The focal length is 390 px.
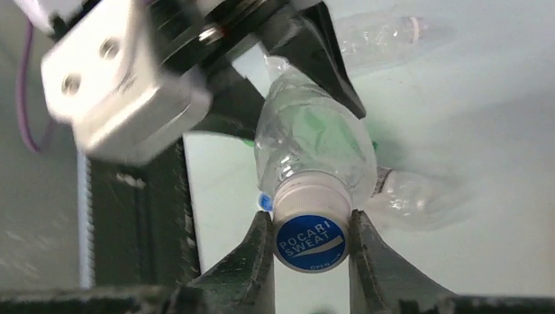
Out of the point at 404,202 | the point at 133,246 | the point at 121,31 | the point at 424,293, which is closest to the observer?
the point at 424,293

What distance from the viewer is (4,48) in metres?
0.61

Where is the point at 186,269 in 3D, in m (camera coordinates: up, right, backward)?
(-0.127, -0.101, -0.445)

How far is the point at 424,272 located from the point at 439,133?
0.559 ft

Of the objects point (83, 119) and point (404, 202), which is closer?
point (83, 119)

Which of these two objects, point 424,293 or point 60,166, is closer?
point 424,293

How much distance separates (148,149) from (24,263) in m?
0.43

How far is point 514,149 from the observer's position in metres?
0.44

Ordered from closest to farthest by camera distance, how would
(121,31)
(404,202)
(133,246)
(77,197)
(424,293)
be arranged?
(424,293) → (121,31) → (404,202) → (133,246) → (77,197)

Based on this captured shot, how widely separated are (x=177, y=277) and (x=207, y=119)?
0.29 m

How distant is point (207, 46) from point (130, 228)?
0.40 metres

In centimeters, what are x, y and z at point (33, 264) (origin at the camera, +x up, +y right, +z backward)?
(-12.6, -28.1, -47.3)

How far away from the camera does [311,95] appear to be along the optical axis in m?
0.20

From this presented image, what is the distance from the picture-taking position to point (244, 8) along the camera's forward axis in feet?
0.54

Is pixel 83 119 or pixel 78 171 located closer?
pixel 83 119

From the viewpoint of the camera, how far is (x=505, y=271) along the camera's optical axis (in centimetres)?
39.1

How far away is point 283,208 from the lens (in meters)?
0.14

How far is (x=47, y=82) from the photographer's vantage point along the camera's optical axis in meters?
0.14

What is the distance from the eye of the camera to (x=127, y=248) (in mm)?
462

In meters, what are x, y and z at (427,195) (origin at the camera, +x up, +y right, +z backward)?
(-0.041, 0.158, -0.394)

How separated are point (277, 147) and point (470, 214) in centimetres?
33.6

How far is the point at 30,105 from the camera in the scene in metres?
0.57

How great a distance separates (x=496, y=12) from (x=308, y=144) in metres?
0.50
